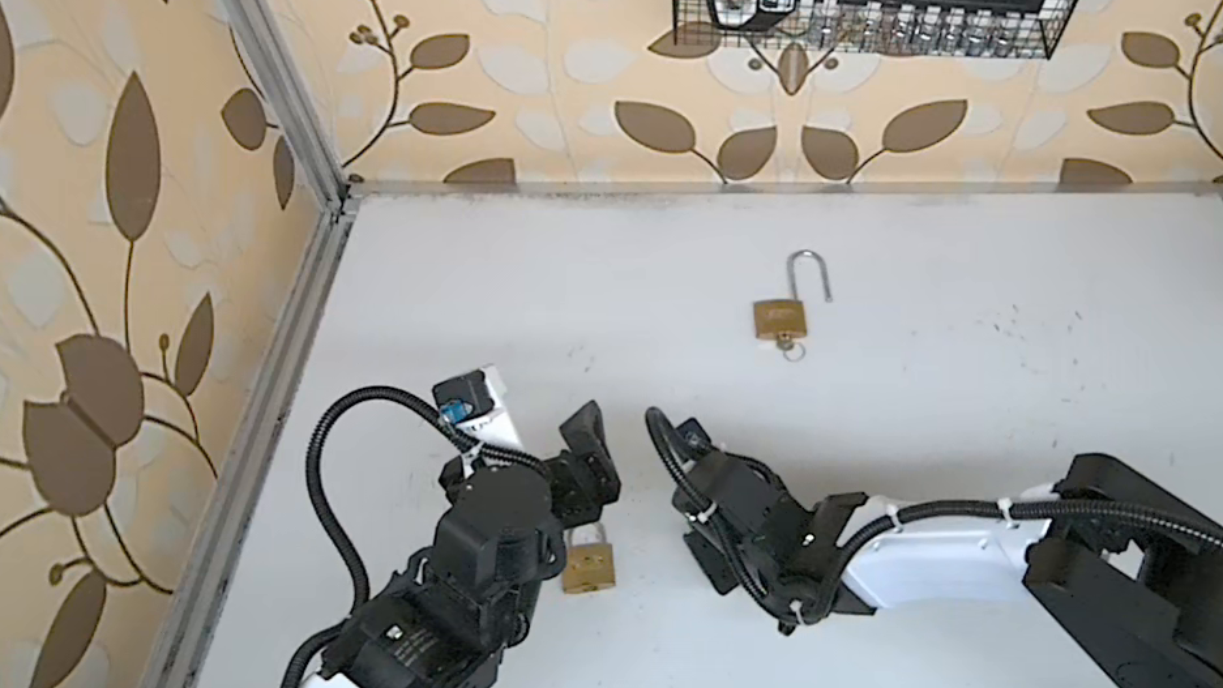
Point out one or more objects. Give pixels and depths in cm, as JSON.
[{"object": "large brass padlock", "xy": [774, 315], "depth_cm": 108.4}]
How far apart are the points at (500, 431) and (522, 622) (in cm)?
13.5
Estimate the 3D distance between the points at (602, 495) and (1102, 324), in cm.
64.9
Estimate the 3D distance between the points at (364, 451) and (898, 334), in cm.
60.5
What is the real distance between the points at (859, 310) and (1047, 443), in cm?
25.0
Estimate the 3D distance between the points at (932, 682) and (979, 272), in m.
0.48
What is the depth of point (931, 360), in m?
1.06
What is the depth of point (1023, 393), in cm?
104.2
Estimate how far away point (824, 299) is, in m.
1.12
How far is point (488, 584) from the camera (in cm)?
58.4
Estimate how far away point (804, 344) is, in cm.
106.8
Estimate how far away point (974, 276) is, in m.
1.13
